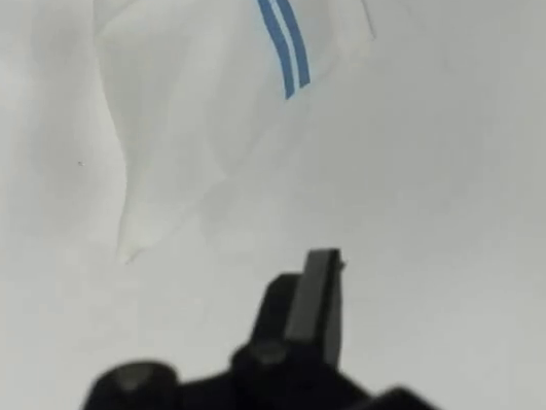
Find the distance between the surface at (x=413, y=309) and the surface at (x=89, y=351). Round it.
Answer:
26 centimetres
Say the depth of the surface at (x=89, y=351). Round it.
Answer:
62 centimetres
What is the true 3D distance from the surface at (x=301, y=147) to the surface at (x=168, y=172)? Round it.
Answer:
10 centimetres
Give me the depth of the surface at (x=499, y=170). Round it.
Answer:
60 centimetres
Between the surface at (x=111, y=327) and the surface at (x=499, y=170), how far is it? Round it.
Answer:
33 centimetres
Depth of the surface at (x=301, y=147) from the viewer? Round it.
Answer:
58 centimetres
